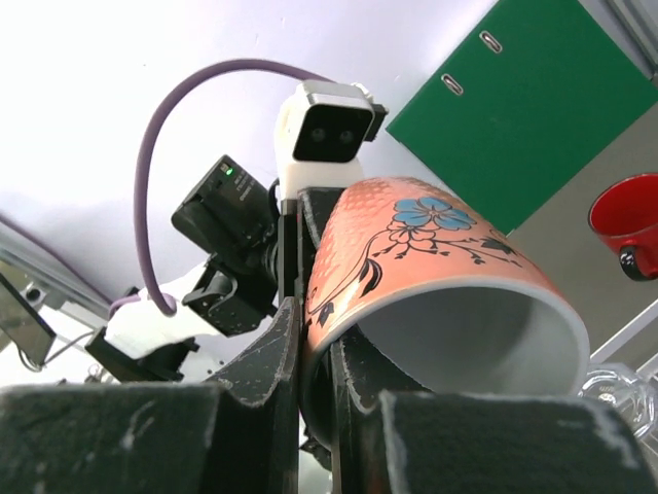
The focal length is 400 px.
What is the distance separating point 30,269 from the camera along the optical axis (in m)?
0.768

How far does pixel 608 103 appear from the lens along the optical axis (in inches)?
24.19

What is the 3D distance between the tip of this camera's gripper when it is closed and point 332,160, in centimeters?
12.7

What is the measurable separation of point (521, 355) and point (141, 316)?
15.87 inches

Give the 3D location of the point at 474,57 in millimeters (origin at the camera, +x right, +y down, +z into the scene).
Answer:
(221, -293, 606)

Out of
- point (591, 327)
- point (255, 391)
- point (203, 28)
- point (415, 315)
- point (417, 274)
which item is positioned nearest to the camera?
point (255, 391)

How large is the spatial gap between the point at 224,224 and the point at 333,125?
11.3 centimetres

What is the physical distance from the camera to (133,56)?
25.62 inches

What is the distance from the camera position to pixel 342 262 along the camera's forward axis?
0.397 feet

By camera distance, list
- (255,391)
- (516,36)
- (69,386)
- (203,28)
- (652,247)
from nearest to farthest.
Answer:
(69,386) → (255,391) → (652,247) → (516,36) → (203,28)

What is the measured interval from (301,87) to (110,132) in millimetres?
614

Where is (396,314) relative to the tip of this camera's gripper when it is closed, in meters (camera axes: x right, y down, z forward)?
(0.031, 0.006, 0.013)

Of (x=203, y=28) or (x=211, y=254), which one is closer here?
(x=211, y=254)

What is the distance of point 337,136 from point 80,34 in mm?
631

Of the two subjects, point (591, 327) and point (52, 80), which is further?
point (52, 80)

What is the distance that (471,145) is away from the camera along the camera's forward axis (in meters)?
0.650

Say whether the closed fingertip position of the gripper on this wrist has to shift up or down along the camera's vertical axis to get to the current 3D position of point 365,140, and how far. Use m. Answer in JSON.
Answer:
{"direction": "up", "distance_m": 0.087}

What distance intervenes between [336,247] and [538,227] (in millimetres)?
621

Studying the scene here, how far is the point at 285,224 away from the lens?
234 mm

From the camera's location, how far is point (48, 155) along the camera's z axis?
71.3 cm

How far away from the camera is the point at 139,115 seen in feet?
2.265

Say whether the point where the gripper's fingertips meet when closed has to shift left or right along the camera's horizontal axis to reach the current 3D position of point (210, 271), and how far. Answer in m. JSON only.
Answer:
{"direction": "left", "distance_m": 0.107}

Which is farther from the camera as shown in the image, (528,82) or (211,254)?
(528,82)

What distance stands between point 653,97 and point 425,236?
71.8cm

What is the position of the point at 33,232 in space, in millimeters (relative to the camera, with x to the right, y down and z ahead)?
(-574, -36, 774)

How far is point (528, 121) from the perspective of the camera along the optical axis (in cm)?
63.2

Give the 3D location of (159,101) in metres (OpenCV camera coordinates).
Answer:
(-0.288, -0.254, 0.682)
